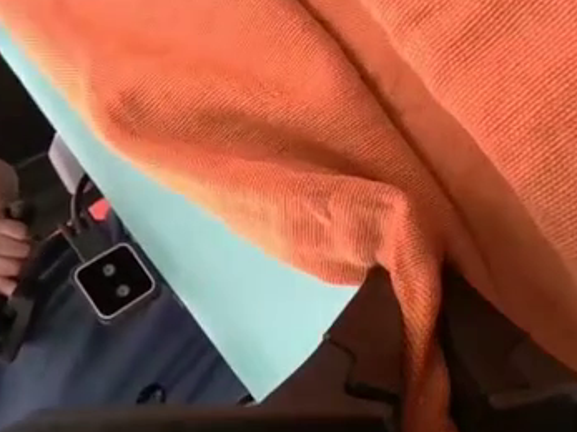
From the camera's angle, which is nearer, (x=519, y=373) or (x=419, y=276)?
(x=519, y=373)

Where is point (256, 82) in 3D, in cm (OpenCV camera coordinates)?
(-0.7, -3.2, 13.0)

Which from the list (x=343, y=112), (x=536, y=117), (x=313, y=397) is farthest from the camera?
(x=343, y=112)

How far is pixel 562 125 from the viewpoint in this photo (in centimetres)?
8.1

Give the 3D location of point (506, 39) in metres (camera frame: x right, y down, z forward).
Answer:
(0.036, -0.029, 0.084)

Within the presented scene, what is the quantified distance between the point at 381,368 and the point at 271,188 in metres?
0.061

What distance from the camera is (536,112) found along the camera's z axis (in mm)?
84

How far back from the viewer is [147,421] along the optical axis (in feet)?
0.118

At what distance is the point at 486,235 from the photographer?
104 millimetres

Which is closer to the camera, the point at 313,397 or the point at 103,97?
the point at 313,397

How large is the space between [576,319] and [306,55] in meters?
0.079

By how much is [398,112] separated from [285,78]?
29 mm

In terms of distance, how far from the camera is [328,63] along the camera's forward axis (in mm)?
119

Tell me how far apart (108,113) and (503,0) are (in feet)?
0.347

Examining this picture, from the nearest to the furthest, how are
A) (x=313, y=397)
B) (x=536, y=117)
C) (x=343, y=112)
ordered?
(x=313, y=397) < (x=536, y=117) < (x=343, y=112)

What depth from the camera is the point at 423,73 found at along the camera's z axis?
3.93 inches

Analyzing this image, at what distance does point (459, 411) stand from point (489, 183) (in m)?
0.046

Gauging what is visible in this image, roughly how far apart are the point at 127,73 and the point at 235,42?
34 mm

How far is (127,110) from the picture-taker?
0.147m

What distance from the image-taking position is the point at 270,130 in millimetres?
127

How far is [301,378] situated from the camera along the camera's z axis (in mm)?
65

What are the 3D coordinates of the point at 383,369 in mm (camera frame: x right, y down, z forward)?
(12, 19, 67)
